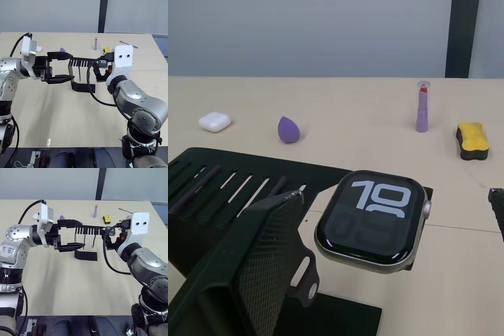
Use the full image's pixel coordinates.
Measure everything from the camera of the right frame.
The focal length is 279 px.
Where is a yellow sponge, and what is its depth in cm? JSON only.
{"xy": [473, 139], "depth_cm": 39.1}
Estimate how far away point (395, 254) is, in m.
0.090
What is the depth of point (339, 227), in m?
0.100
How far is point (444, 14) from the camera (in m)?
0.649
